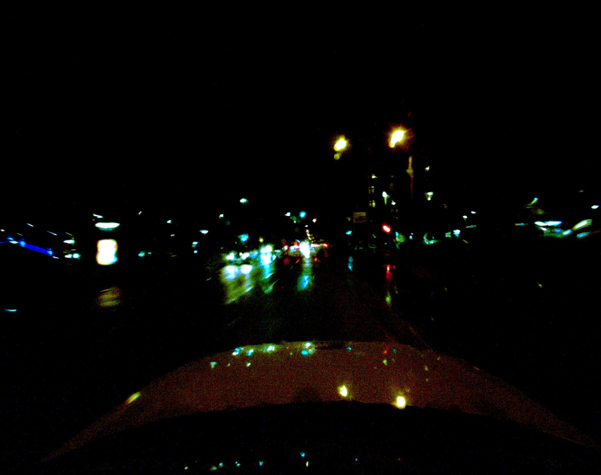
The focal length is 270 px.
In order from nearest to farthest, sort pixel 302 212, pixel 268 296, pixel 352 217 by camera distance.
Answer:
pixel 268 296, pixel 352 217, pixel 302 212

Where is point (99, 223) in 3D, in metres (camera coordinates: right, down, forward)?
(-16.36, -1.13, 23.09)

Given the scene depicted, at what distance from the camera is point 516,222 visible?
5391 cm

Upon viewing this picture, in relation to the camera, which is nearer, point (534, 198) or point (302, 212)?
point (302, 212)

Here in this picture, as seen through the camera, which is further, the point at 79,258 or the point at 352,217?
the point at 79,258

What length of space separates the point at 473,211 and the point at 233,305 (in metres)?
66.0

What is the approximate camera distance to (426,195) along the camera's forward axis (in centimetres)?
5919

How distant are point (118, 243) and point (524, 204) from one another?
6506 centimetres

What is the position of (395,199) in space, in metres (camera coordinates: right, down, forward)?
(22.66, -8.88, 62.15)

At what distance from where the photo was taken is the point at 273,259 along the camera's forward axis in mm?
27704

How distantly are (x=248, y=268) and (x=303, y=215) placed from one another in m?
16.6

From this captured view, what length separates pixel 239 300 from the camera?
23.2ft

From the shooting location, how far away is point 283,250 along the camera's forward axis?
27743 mm

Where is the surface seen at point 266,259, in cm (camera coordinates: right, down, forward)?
(-351, 225, 2759)

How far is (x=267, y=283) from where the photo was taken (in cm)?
983

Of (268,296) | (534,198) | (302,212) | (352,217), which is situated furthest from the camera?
(534,198)

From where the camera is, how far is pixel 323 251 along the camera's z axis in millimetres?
38854

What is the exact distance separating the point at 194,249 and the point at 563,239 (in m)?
49.9

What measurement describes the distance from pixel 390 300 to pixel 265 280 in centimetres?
564

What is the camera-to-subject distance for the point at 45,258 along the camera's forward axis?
2472cm

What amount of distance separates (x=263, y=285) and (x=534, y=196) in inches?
2654

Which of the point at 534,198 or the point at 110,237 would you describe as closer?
the point at 110,237

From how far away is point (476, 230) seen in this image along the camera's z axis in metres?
65.0
